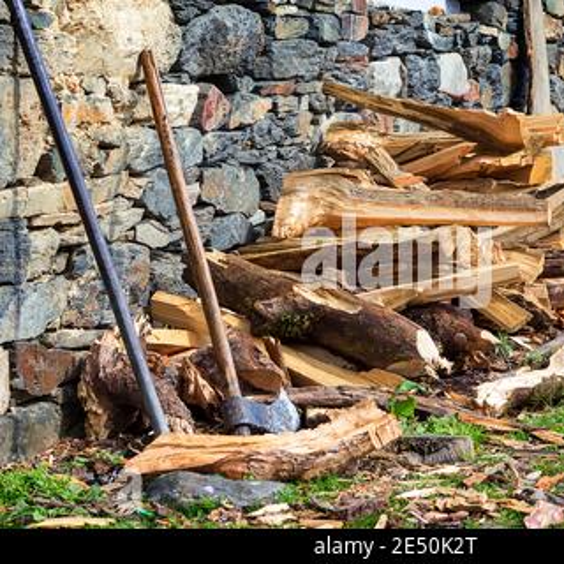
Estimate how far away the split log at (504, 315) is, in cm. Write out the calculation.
Endpoints: (488, 300), (526, 325)
True span ~ 21.7 cm
Apparent span = sqrt((526 - 488)**2 + (325 - 300)**2) = 45 px
Focal length ~ 1490 px
Depth = focal length * true span / apparent span = 1490 * 21.7 / 45 = 718.5 cm
